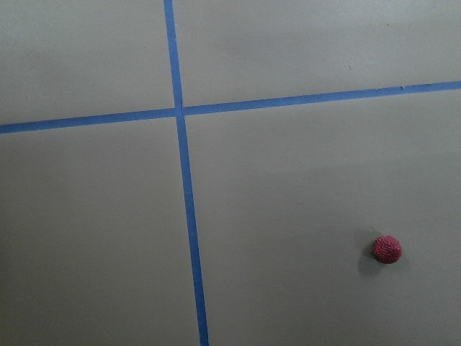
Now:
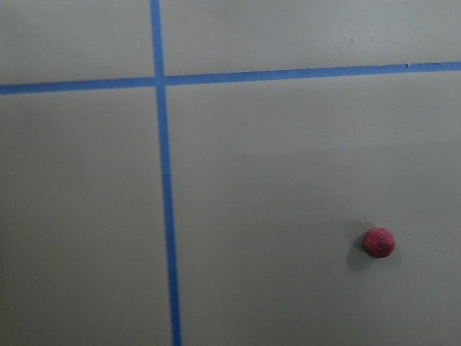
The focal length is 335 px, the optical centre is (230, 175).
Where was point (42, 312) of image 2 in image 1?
[79, 327]
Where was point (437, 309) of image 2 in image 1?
[446, 310]
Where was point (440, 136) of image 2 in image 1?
[436, 149]
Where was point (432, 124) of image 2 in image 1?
[428, 138]
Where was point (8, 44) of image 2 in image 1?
[44, 85]
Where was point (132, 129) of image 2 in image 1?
[156, 155]
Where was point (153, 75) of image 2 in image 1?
[174, 106]
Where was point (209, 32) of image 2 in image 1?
[222, 66]
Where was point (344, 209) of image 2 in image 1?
[352, 220]
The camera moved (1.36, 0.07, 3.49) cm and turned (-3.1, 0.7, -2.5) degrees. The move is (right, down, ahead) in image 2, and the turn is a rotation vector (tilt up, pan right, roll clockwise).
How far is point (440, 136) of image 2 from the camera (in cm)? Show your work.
Same point in image 1: (436, 149)
Lens distortion: small
With the camera's turn undone = (436, 149) rotated by (3.1, -0.7, 2.5) degrees = (433, 140)
Disparity in x = 433 - 440 = -7 px, too small to triangulate
Estimated depth ≈ 36.1 cm
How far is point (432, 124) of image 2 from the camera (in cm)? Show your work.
Same point in image 1: (428, 138)
Lens distortion: small
With the camera's turn undone = (428, 138) rotated by (3.1, -0.7, 2.5) degrees = (426, 128)
Disparity in x = 426 - 432 = -6 px, too small to triangulate
Estimated depth ≈ 36.1 cm
